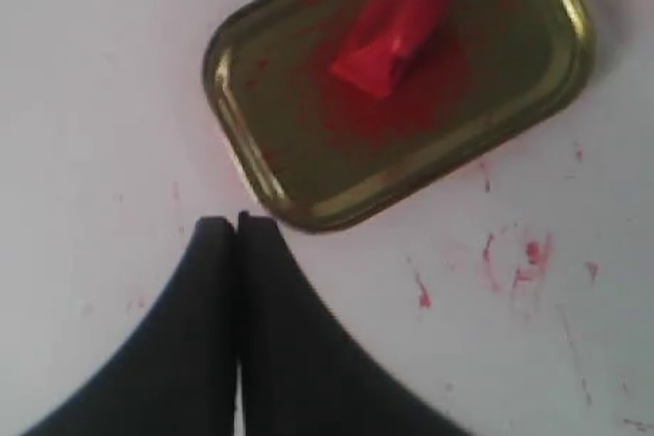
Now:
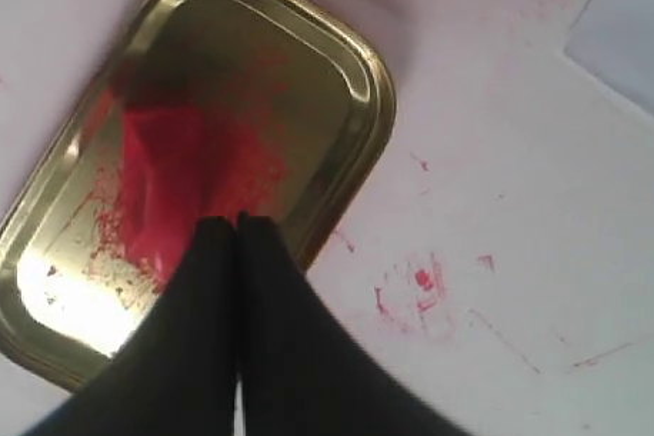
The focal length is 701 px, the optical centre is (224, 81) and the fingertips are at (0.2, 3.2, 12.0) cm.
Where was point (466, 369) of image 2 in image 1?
[529, 358]
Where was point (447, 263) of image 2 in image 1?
[557, 250]
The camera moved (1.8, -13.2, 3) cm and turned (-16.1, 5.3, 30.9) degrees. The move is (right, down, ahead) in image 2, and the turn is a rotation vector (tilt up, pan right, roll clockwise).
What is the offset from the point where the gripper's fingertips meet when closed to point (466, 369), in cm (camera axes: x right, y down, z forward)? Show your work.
Same point in image 1: (529, 358)
Lens distortion: small
Without the rotation = (529, 358) rotated by (16.1, -5.3, -30.9) degrees = (489, -11)
Shift in y = -11 - 369 = -380 px
Pixels from centre = -11 - 81 = -92 px
Depth = (focal length * move down - pixels from centre * move ahead) / shift = (701 * (-13.2) - (-92) * 3) / (-380) = (-9253.2 - (-276)) / (-380) = -8977.2 / (-380) = 23.6 cm
Right of the camera ~ 8.0 cm
Down from the camera ~ 9.6 cm
Offset = (right, down, depth) - fingertips = (8.0, 9.6, 23.6) - (0.2, 3.2, 12.0) = (7.8, 6.4, 11.6) cm
Between the fingers? no
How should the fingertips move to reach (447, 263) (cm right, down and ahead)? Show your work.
Same point in image 1: (557, 250)
Lens distortion: small
Without the rotation = (557, 250) rotated by (16.1, -5.3, -30.9) degrees = (472, -114)
Shift in y = -114 - 263 = -377 px
Pixels from centre = -114 - 81 = -195 px
Depth = (focal length * move down - pixels from centre * move ahead) / shift = (701 * (-13.2) - (-195) * 3) / (-377) = (-9253.2 - (-585)) / (-377) = -8668.2 / (-377) = 23.0 cm
Right of the camera = (x - centre x) * depth / focal length = (447 - 224) * 23.0 / 701 = 7.3 cm
Down from the camera = (y - centre y) * depth / focal length = (263 - 81) * 23.0 / 701 = 6.0 cm
Offset = (right, down, depth) - fingertips = (7.3, 6.0, 23.0) - (0.2, 3.2, 12.0) = (7.1, 2.8, 11.0) cm
Between the fingers? no
